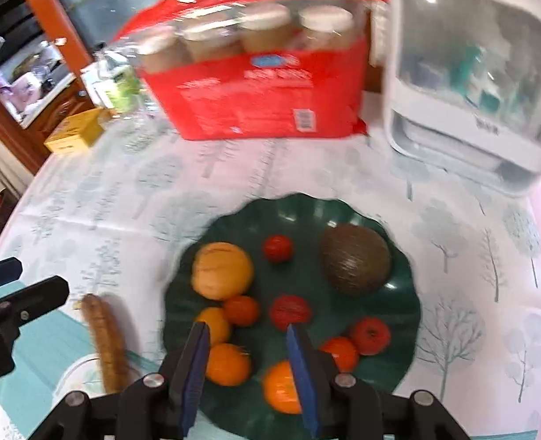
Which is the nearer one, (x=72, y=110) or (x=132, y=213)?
(x=132, y=213)

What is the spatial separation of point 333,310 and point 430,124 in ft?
0.784

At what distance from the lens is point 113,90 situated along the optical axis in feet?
1.476

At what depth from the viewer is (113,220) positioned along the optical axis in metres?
0.353

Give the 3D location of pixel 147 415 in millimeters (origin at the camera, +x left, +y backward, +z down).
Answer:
(33, -53, 52)

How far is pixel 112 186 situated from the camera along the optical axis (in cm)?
39.8

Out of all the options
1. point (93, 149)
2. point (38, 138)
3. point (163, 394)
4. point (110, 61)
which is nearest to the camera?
point (163, 394)

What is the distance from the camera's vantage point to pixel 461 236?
263 millimetres

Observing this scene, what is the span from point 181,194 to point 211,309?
18.6 cm

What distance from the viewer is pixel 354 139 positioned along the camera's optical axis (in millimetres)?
371

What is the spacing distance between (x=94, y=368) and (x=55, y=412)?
264 mm

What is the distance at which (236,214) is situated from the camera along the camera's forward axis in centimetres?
29.1

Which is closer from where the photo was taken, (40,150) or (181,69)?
(181,69)

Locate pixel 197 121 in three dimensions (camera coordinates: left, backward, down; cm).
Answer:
(10.4, -37.4, -14.9)

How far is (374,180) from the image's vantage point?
0.323 metres

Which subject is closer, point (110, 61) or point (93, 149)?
point (110, 61)

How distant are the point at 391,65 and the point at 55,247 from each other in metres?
0.550

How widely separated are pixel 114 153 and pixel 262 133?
0.985ft

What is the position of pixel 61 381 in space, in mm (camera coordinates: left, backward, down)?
(269, -220, 199)

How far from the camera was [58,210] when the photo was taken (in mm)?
399

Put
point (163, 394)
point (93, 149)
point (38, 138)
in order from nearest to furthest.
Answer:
point (163, 394) → point (93, 149) → point (38, 138)

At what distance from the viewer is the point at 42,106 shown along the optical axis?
0.956 meters

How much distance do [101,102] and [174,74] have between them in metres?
0.381
